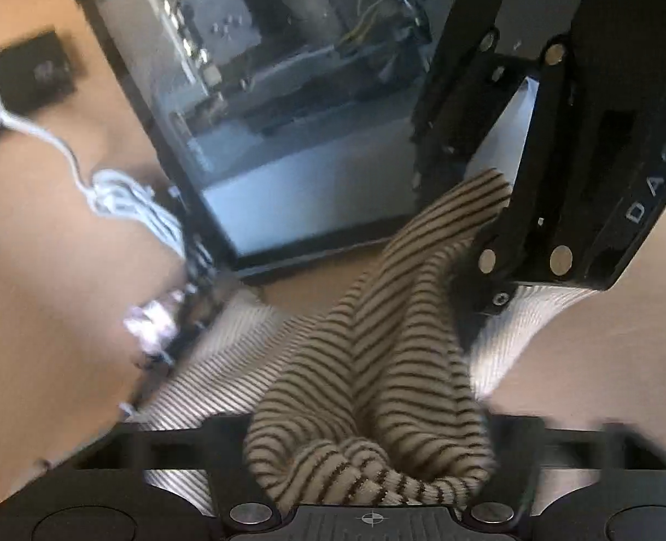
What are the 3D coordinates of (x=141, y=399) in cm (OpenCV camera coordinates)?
(-17.5, 11.3, 32.7)

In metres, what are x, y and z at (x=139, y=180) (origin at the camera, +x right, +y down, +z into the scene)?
(-0.213, -0.100, 0.407)

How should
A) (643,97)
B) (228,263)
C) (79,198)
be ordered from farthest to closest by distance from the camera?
(228,263)
(79,198)
(643,97)

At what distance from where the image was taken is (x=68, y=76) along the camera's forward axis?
1.091 feet

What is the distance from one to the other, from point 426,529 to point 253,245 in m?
0.381

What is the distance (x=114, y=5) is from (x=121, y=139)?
156 mm

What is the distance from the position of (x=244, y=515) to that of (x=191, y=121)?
418 mm

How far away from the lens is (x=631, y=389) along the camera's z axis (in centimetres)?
15.8

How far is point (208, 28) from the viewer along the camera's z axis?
292 millimetres

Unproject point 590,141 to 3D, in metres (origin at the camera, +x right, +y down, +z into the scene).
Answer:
(0.050, -0.027, 0.066)

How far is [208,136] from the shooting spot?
0.407 meters

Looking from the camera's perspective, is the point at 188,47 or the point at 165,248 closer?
the point at 188,47

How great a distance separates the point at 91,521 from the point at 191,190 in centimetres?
37.1

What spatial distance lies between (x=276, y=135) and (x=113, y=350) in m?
0.263

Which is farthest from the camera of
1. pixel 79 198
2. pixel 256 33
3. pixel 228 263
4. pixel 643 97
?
pixel 228 263

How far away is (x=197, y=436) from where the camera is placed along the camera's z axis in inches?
3.52

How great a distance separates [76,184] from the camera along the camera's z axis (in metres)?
0.343

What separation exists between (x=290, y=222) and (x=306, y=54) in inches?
6.20

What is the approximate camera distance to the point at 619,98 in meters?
0.060

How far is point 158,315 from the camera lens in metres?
0.373

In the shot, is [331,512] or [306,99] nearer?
[331,512]

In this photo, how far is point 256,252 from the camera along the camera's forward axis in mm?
419

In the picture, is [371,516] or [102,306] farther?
[102,306]
